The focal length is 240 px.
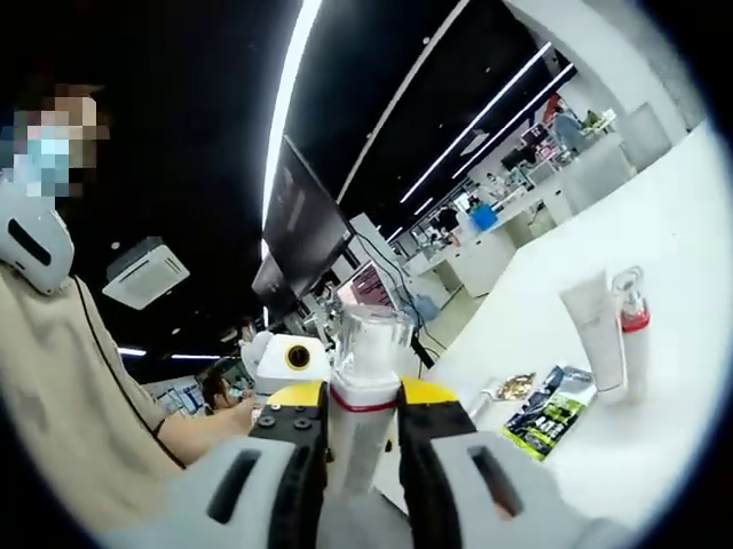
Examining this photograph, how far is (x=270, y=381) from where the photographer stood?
0.20 m

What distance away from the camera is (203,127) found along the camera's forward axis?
1359mm

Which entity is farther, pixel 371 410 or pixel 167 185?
pixel 167 185

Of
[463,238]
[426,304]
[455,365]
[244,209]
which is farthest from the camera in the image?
[426,304]

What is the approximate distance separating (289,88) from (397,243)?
14.853 feet

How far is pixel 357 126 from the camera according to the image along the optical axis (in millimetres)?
2668

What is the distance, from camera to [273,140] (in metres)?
1.69

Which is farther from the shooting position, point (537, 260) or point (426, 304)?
point (426, 304)

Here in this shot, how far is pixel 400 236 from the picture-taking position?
5578 millimetres

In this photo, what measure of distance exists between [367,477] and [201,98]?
2.13 meters

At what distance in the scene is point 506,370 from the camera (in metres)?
0.40

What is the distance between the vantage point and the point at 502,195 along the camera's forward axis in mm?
4626

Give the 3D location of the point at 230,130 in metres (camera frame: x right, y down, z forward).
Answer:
(-1.162, -1.250, 1.585)

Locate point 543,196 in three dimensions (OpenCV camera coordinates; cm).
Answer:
(169.0, -73.7, 171.8)

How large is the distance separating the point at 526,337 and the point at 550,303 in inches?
4.81

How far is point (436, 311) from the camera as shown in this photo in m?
3.66

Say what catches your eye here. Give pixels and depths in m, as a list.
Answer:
- white pump bottle (359, 395): 0.093 m

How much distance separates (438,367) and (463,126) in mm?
4896
